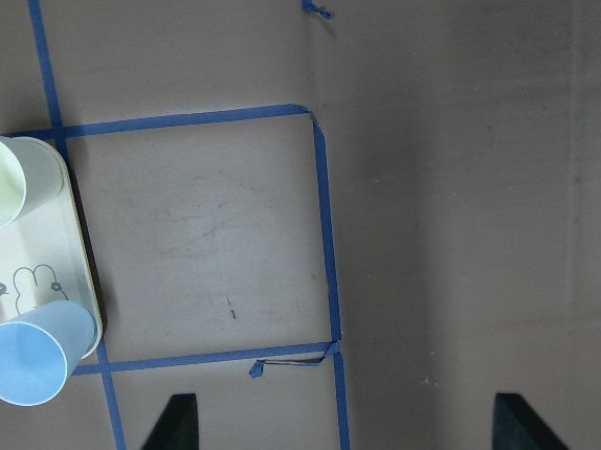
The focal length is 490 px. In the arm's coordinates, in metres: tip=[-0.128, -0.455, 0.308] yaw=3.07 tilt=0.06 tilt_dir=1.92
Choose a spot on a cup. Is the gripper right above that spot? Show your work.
Cup: at (27, 357)
Spot straight below the gripper: (320, 235)
Gap right in the picture ≈ -0.278 m
Gap up in the picture ≈ -0.104 m
Picture right, in the arm's axes = (cos(yaw), sin(yaw)) = (cos(3.07), sin(3.07)) = (-0.997, 0.072)
Picture up, in the arm's axes = (-sin(yaw), cos(yaw)) = (-0.072, -0.997)
Move = gap right × picture right + gap up × picture up = -0.278 × (-0.997, 0.072) + (-0.104) × (-0.072, -0.997) = (0.285, 0.084) m
Goal = tip + move = (-0.128, -0.455) + (0.285, 0.084) = (0.157, -0.371) m
Distance to move = √(0.285² + 0.084²) = 0.297 m
Lined up (within 0.02 m)? 0.297 ≥ 0.02, so no
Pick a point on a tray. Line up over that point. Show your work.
Tray: at (31, 264)
Spot straight below the gripper: (320, 235)
Gap right in the picture ≈ -0.283 m
Gap up in the picture ≈ -0.022 m
Picture right, in the arm's axes = (cos(yaw), sin(yaw)) = (cos(3.07), sin(3.07)) = (-0.997, 0.072)
Picture up, in the arm's axes = (-sin(yaw), cos(yaw)) = (-0.072, -0.997)
Move = gap right × picture right + gap up × picture up = -0.283 × (-0.997, 0.072) + (-0.022) × (-0.072, -0.997) = (0.284, 0.002) m
Goal = tip + move = (-0.128, -0.455) + (0.284, 0.002) = (0.156, -0.453) m
Distance to move = √(0.284² + 0.002²) = 0.284 m
Lined up already (within 0.02 m)? 0.284 ≥ 0.02, so no
